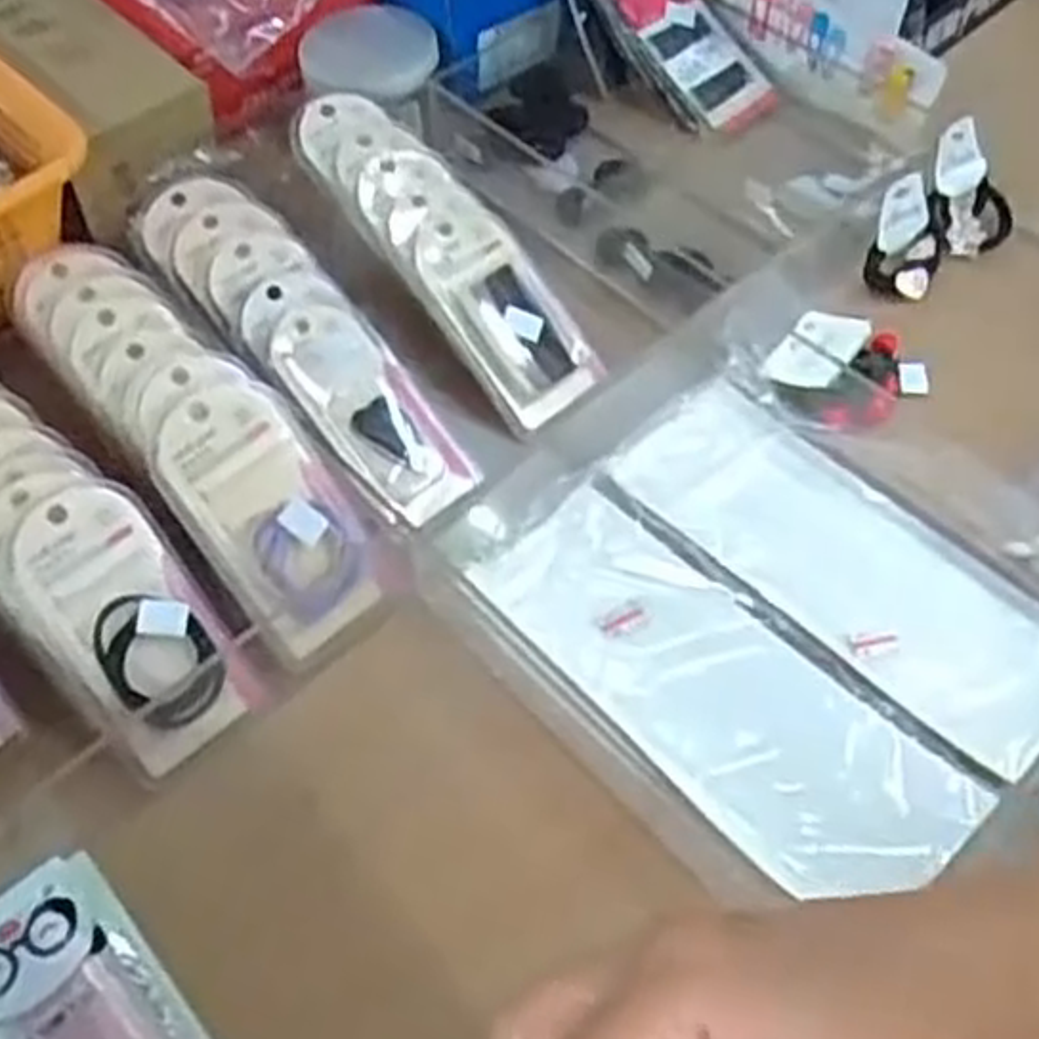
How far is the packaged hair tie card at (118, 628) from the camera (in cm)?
62.5
